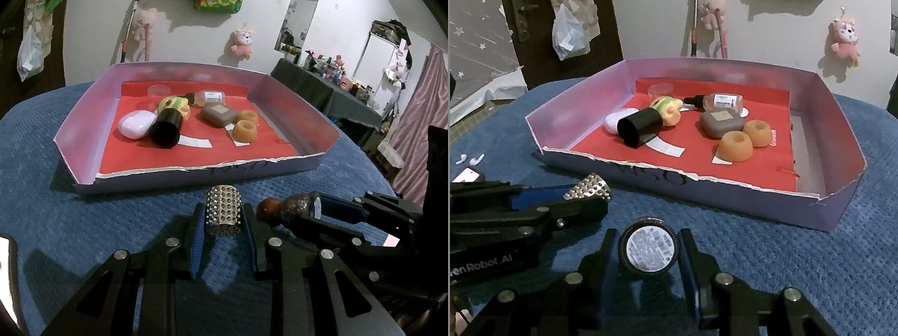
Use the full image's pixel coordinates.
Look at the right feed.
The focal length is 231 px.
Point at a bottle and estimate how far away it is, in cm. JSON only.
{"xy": [649, 249], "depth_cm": 10.5}
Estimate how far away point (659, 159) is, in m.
0.242
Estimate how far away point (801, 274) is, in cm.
12.3
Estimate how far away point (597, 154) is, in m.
0.267
